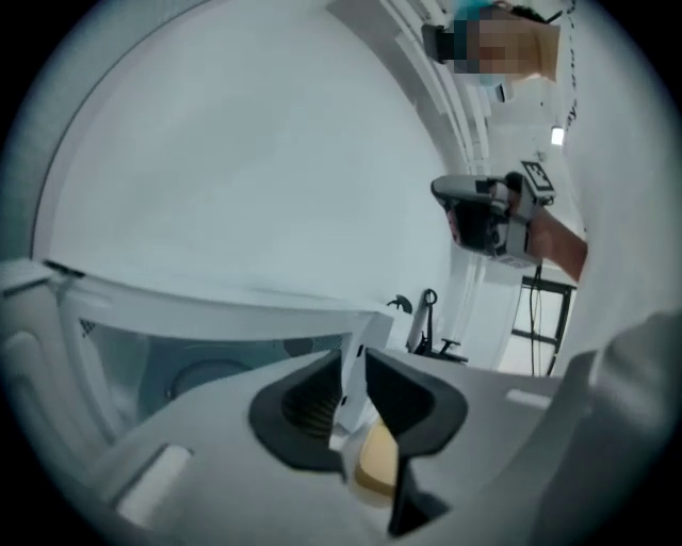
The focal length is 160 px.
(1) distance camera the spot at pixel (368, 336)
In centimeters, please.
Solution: 26.4 centimeters, roughly.
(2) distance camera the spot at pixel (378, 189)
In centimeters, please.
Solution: Maybe 84.9 centimeters.
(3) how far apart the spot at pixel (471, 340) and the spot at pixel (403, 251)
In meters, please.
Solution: Straight line: 2.458 meters.
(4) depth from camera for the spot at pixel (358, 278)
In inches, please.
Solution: 33.5 inches or so.
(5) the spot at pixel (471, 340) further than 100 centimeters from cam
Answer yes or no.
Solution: Yes.
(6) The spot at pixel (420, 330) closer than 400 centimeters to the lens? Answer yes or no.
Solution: Yes.
